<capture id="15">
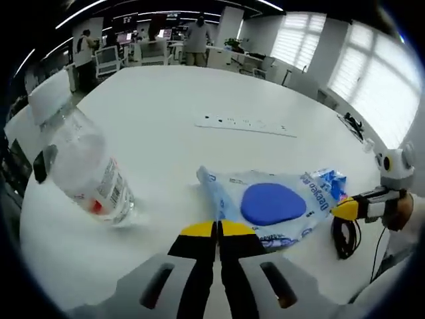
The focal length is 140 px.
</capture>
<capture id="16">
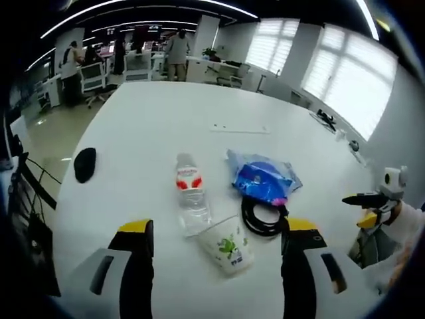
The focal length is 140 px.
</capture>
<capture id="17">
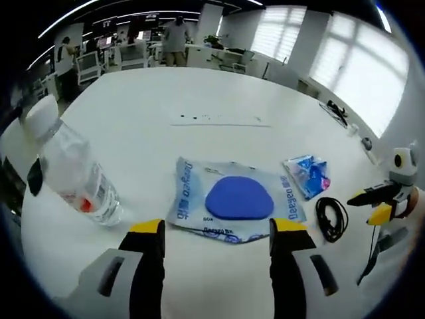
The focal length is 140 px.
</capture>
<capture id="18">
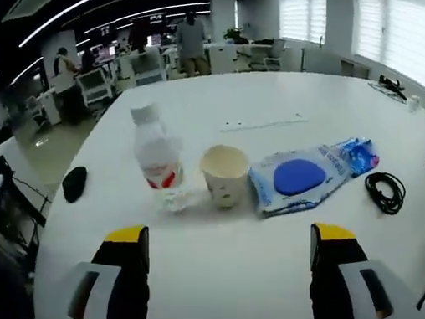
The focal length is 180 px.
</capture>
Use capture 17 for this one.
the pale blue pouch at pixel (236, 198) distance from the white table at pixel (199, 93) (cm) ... 39.5
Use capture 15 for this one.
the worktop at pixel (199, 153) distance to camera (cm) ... 25.2
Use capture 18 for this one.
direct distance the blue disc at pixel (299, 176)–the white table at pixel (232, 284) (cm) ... 22.1
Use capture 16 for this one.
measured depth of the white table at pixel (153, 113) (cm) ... 47.0
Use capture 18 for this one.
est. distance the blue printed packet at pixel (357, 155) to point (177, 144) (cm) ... 44.5
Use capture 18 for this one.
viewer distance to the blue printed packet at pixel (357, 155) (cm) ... 31.9
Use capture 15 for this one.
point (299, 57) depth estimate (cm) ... 228.5
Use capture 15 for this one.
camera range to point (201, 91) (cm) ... 44.1
